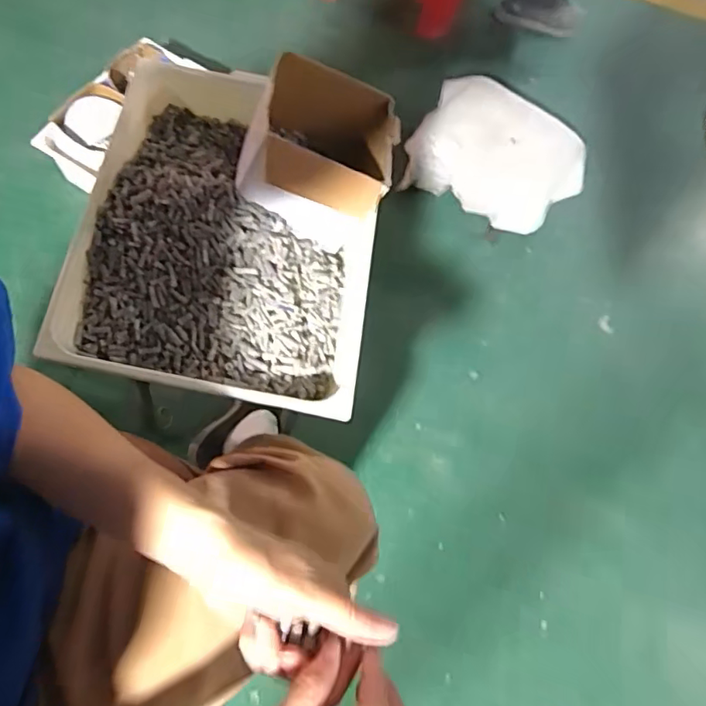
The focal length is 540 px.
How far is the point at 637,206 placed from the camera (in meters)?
1.432

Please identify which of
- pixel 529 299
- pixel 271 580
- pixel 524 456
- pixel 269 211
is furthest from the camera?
pixel 529 299

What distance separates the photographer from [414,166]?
3.831ft

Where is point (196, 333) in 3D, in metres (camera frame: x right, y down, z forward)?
(-0.158, -0.020, 0.516)

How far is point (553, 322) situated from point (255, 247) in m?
0.851

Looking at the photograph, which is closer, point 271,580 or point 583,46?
point 271,580

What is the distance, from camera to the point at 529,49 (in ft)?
4.454

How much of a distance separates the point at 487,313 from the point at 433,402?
0.739ft

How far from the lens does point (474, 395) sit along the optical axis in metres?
1.089

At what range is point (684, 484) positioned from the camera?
3.704 feet

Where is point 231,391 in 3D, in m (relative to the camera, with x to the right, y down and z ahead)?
(-0.110, 0.033, 0.465)

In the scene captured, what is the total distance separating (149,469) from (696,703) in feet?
3.658

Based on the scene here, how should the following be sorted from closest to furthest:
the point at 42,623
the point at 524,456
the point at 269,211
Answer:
1. the point at 42,623
2. the point at 269,211
3. the point at 524,456

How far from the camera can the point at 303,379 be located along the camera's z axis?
519 mm

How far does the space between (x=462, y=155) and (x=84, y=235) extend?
861mm

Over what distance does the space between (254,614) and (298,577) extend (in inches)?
1.55

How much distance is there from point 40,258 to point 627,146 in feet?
4.494

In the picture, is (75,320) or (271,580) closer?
(271,580)

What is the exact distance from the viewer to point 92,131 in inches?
36.85

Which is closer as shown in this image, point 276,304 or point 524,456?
point 276,304

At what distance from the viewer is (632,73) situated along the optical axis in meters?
1.330

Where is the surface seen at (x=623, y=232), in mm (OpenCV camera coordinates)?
(660, -307, 1461)

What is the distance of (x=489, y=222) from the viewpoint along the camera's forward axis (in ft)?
3.771
